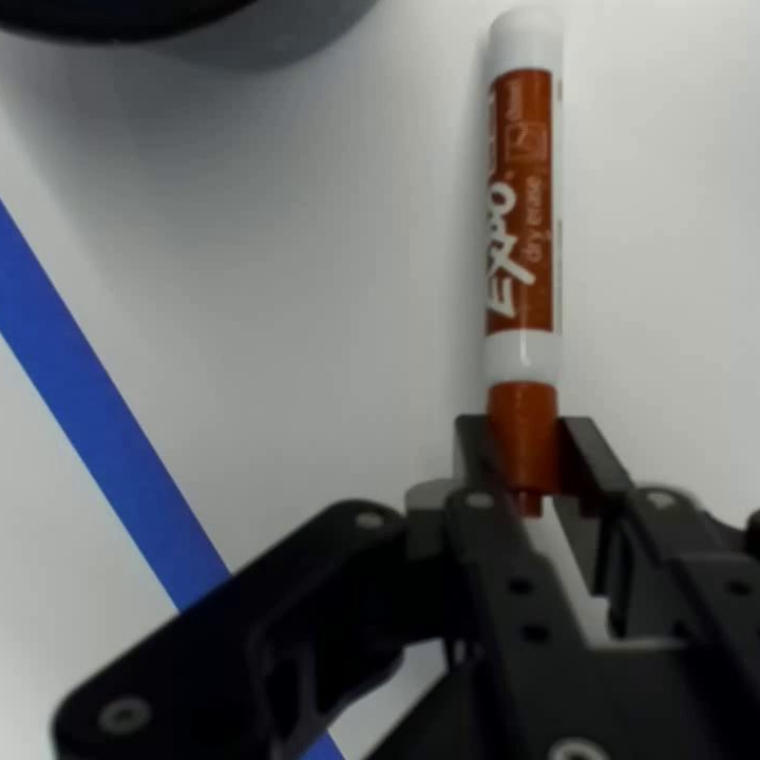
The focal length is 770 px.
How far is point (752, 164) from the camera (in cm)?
20.1
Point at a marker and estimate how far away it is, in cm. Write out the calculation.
Location: (524, 346)
Endpoints: (487, 261), (561, 261)
Size in the image = 561 - 487 = 74 px
True size ≈ 1.7 cm
Depth = focal length * true size / size in the image = 770 * 1.7 / 74 = 17.7 cm
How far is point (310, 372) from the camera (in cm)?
22.7
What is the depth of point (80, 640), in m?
0.259
